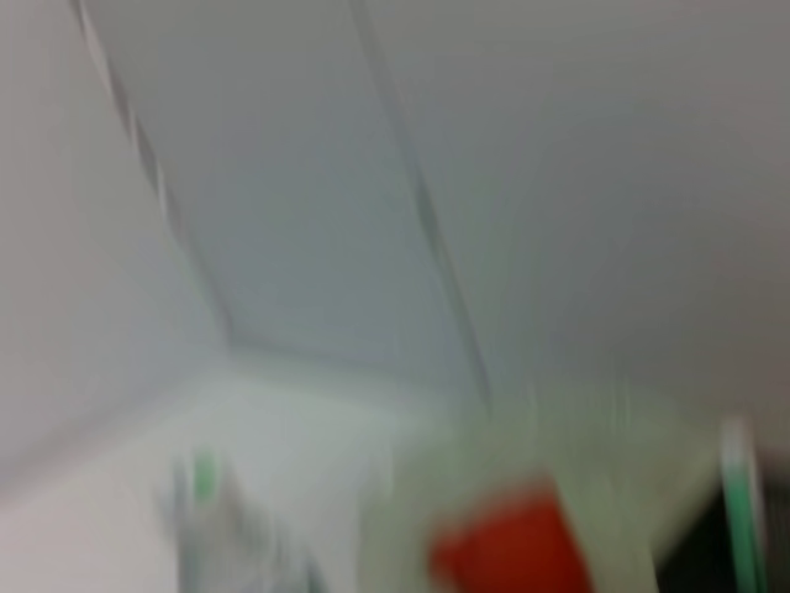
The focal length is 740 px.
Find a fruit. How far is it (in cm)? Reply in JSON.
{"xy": [512, 557], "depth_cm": 37.9}
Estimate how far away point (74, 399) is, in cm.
79.9
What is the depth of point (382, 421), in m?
0.692
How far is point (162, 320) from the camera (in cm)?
85.6
